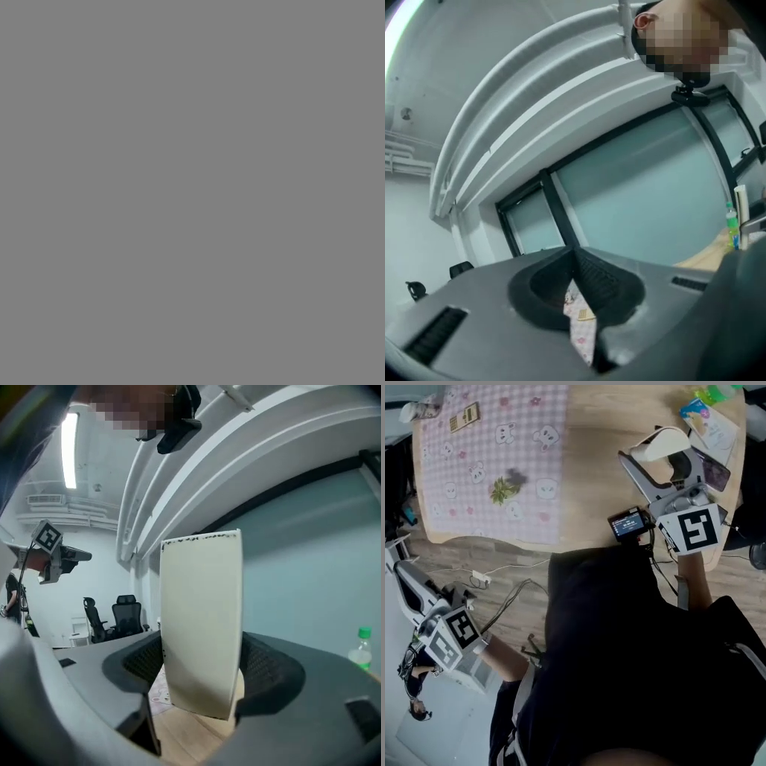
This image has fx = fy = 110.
Input: Please compare pixel <127, 502> and pixel <192, 651> and say which is nearer to the camera.
Output: pixel <192, 651>
Input: Please compare pixel <177, 564> and pixel <131, 530> and say which is nearer to the camera.
Output: pixel <177, 564>
Input: Please compare pixel <170, 534> and pixel <115, 557> and say which is nearer to the camera.
Output: pixel <170, 534>
Input: Range to pixel <251, 529> (centimetres)?
Output: 79.7
Input: How far is it from pixel <177, 564> over to pixel <170, 534> (centimetres)?
Output: 127.6
